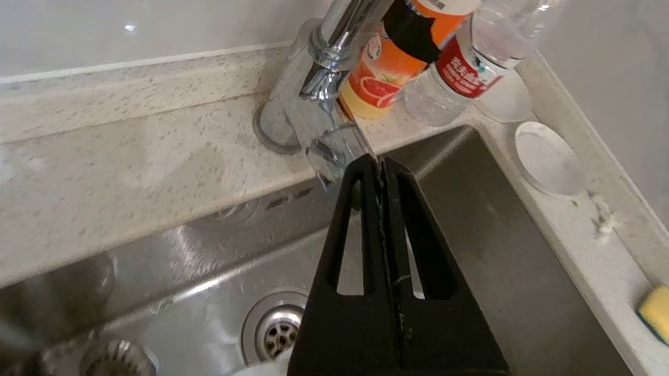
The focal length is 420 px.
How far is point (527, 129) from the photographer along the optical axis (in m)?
0.51

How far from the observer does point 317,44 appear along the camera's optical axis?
272mm

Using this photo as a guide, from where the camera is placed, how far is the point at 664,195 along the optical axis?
46.7 centimetres

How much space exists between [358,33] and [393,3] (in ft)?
0.22

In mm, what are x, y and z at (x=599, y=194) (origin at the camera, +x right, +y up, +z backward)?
(330, -8, -508)

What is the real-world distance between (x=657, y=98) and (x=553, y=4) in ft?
0.74

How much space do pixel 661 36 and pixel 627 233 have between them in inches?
8.91

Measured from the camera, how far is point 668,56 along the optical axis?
42.2 cm

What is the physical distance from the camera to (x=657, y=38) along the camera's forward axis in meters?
0.42

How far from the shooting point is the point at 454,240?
56.9 cm

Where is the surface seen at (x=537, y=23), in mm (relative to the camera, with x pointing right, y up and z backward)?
(164, 133, -330)

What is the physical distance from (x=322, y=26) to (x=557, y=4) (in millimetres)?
192

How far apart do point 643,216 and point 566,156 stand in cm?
10.9

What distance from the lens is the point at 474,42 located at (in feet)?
1.16

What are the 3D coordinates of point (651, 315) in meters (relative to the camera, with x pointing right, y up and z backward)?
(0.353, -0.142, -0.452)

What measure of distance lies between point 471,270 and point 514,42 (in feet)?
1.07

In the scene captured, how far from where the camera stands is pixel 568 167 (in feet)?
1.68

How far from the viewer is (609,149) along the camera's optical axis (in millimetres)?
497
